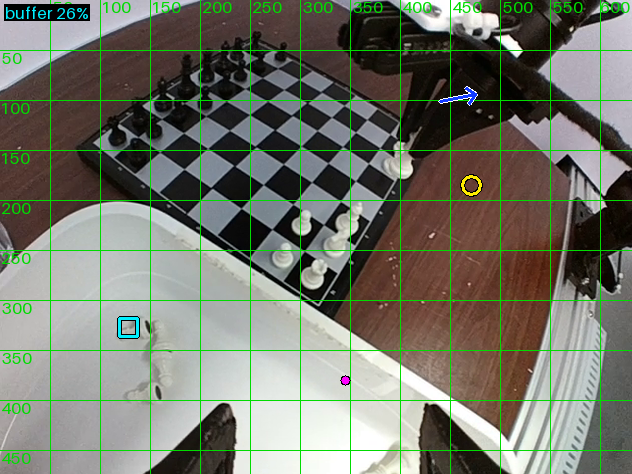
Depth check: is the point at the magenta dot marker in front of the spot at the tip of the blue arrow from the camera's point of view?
no
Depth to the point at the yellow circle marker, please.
39.7 centimetres
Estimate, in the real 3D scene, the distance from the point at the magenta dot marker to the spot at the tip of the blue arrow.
19.3 centimetres
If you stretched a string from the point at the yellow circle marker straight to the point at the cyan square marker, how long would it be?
40.4 centimetres
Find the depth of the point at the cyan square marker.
21.5 centimetres
